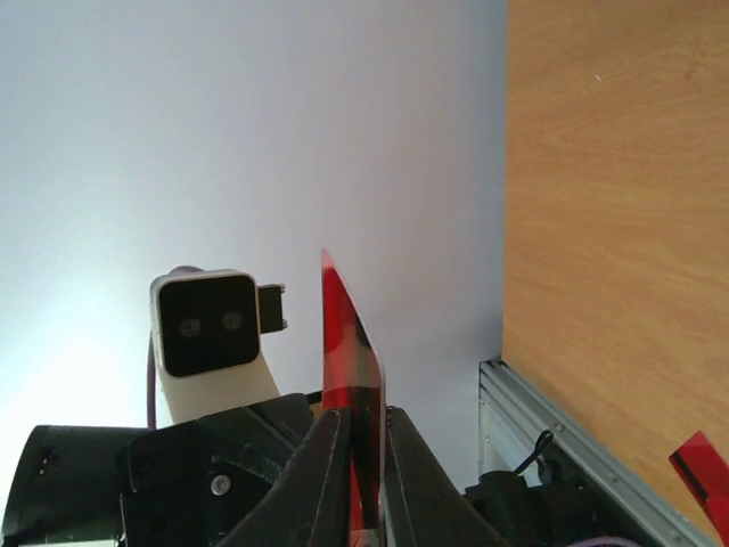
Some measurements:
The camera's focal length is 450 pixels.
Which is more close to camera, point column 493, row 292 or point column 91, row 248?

point column 91, row 248

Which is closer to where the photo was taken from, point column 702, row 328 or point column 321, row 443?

point column 321, row 443

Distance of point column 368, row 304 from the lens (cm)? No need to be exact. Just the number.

74

